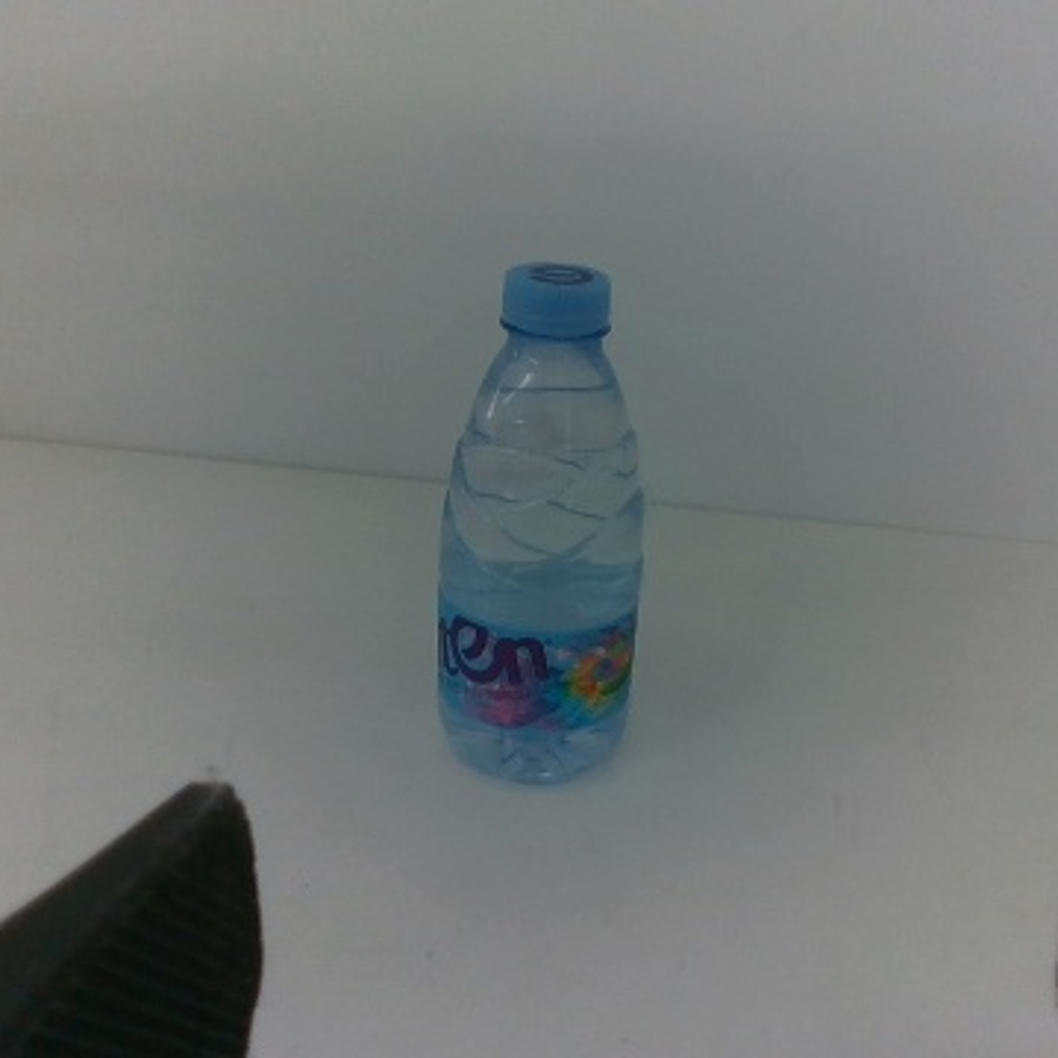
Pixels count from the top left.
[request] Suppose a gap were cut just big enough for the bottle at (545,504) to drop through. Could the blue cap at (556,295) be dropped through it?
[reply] yes
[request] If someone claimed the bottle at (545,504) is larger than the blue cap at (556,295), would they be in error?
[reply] no
